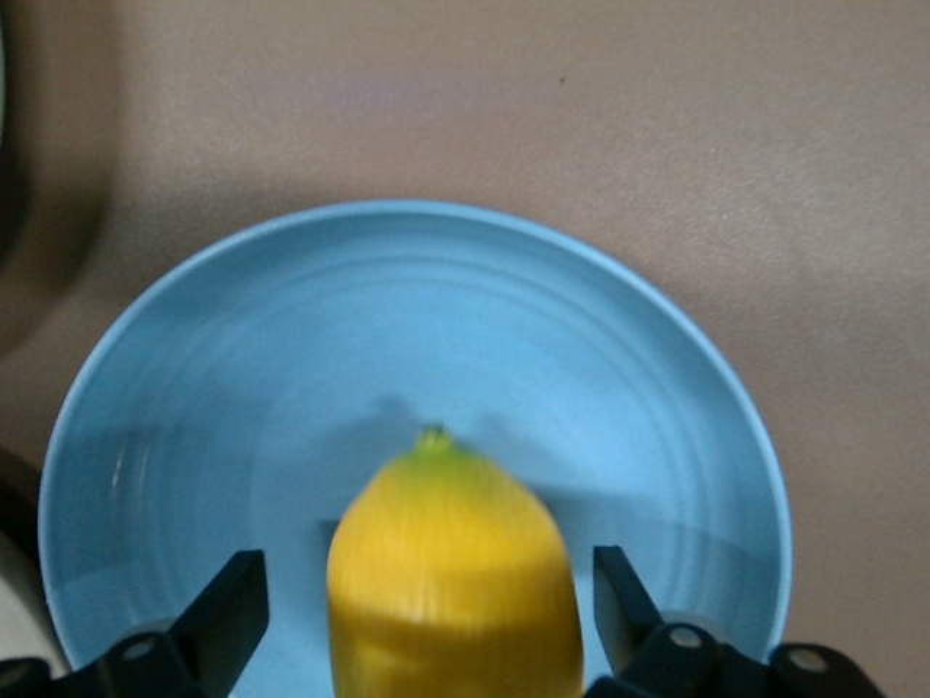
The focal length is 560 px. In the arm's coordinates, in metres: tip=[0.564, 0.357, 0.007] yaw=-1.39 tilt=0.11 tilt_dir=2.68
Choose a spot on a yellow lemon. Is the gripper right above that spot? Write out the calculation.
Yellow lemon: at (448, 567)
Going straight down, the gripper lands at: (433, 544)
Error right in the image ~ 0.009 m
Error up in the image ~ 0.024 m (as if seen from straight overhead; perspective puts the point's pixel below the landing spot)
Image right, in the arm's axes = (cos(yaw), sin(yaw)) = (cos(-1.39), sin(-1.39)) = (0.180, -0.984)
Image up, in the arm's axes = (-sin(yaw), cos(yaw)) = (0.984, 0.180)
Move = error right * image right + error up * image up = 0.009 * (0.180, -0.984) + 0.024 * (0.984, 0.180) = (0.025, -0.005) m
New position = tip + move = (0.564, 0.357) + (0.025, -0.005) = (0.589, 0.352) m
Distance to move = sqrt(0.025**2 + (-0.005)**2) = 0.025 m
Lined up (within 0.02 m)? 0.025 >= 0.02, so no
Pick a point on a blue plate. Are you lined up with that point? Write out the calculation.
Blue plate: at (436, 320)
Going straight down, the gripper lands at: (433, 544)
Error right in the image ~ 0.005 m
Error up in the image ~ 0.069 m
Image right, in the arm's axes = (cos(yaw), sin(yaw)) = (cos(-1.39), sin(-1.39)) = (0.180, -0.984)
Image up, in the arm's axes = (-sin(yaw), cos(yaw)) = (0.984, 0.180)
Move = error right * image right + error up * image up = 0.005 * (0.180, -0.984) + 0.069 * (0.984, 0.180) = (0.069, 0.008) m
New position = tip + move = (0.564, 0.357) + (0.069, 0.008) = (0.633, 0.365) m
Distance to move = sqrt(0.069**2 + 0.008**2) = 0.069 m
Lined up (within 0.02 m)? 0.069 >= 0.02, so no
